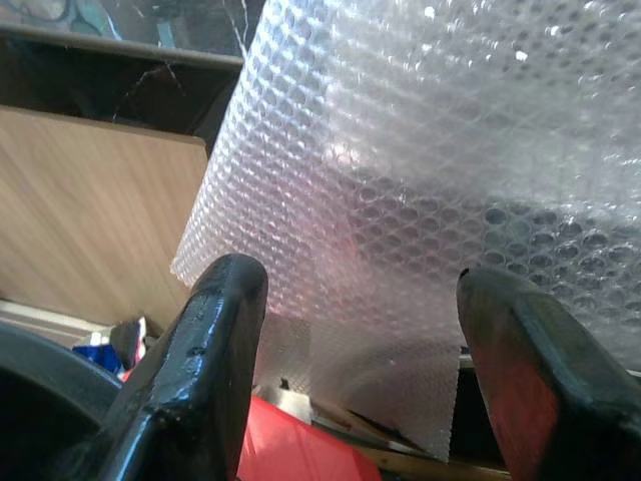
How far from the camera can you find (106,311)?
0.854 metres

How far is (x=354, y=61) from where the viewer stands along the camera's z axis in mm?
152

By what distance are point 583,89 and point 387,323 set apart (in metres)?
0.139

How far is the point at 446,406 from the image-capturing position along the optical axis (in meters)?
0.379

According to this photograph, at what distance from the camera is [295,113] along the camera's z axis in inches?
6.98

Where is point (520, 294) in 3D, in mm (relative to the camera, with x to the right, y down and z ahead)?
(37, 11, 77)

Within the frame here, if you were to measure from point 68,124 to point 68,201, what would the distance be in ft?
0.587

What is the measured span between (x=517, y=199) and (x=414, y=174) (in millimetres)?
39

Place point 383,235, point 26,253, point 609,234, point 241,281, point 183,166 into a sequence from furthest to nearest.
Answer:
point 26,253, point 183,166, point 383,235, point 609,234, point 241,281

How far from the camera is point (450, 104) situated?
0.142 meters

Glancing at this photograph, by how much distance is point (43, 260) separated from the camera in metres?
0.762

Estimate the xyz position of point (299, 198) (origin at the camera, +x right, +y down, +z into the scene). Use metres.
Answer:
(-0.012, -0.020, 0.201)

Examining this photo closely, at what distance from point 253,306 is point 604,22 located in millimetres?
126

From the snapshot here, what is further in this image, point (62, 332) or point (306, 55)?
point (62, 332)

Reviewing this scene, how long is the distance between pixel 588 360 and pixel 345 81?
12.9cm

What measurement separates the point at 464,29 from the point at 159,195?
46.3 cm

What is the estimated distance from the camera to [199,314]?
0.225ft

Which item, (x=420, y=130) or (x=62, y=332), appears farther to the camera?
(x=62, y=332)

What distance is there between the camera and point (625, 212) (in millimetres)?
137

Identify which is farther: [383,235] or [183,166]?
[183,166]

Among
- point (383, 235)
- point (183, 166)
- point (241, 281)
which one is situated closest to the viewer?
point (241, 281)

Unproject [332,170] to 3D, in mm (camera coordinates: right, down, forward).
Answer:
(4, -30, 180)

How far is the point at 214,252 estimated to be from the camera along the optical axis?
26.5 centimetres
